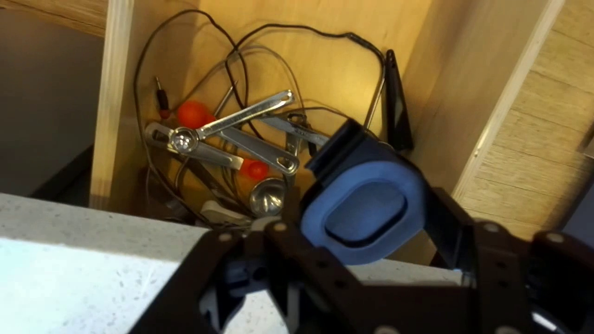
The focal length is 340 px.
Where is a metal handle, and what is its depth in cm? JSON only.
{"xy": [283, 99], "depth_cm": 29.8}
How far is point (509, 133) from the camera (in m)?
1.250
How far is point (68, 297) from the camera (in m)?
0.171
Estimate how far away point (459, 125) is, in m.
0.278
